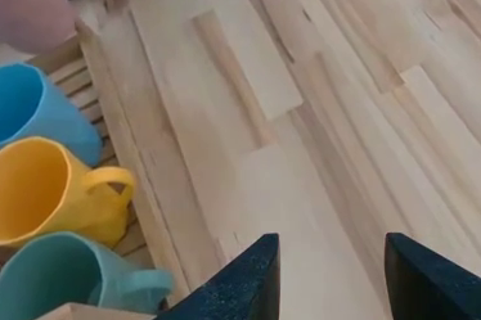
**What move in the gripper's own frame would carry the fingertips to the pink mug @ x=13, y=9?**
250 mm left / 65 mm up / 279 mm forward.

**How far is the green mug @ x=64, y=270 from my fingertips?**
About 288 mm.

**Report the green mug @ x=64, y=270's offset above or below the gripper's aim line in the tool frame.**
123 mm down.

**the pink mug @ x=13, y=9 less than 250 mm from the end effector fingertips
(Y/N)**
N.

